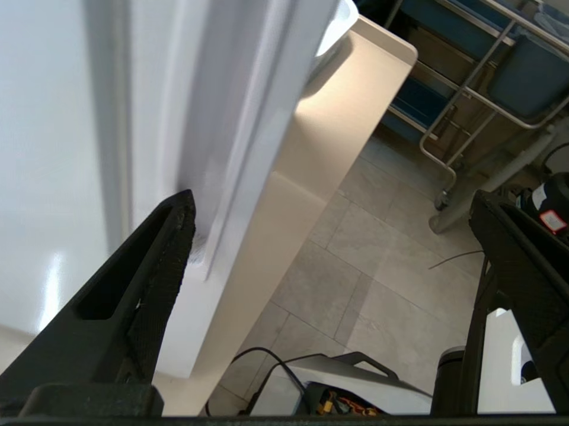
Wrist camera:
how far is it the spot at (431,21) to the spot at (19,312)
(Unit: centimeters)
Roughly 188.1 cm
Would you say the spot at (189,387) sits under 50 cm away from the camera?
Yes
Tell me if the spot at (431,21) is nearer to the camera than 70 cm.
No
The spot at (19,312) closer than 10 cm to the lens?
No
